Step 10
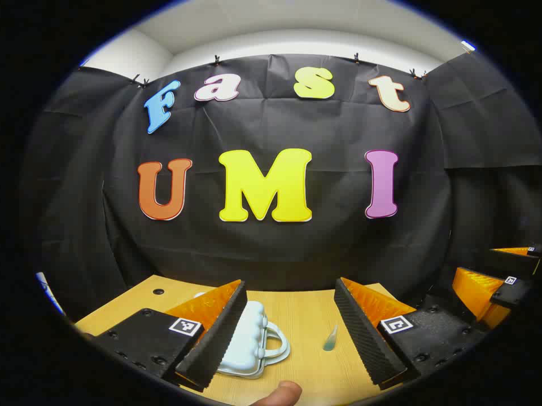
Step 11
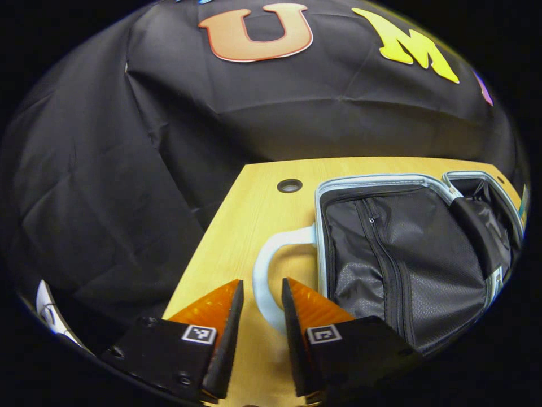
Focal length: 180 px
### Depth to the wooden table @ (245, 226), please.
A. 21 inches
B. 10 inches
B. 10 inches

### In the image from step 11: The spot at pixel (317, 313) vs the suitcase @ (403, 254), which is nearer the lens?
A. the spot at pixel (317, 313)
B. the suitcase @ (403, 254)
A. the spot at pixel (317, 313)

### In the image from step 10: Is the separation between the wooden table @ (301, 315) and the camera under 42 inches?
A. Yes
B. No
A. Yes

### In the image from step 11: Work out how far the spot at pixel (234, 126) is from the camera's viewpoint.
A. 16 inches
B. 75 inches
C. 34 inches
A. 16 inches

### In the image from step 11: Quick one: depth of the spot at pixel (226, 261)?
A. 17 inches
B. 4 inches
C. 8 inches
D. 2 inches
C. 8 inches

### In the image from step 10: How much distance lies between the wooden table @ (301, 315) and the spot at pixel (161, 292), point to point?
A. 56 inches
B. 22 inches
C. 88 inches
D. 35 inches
B. 22 inches

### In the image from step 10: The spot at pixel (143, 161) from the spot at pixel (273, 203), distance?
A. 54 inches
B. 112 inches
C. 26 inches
C. 26 inches

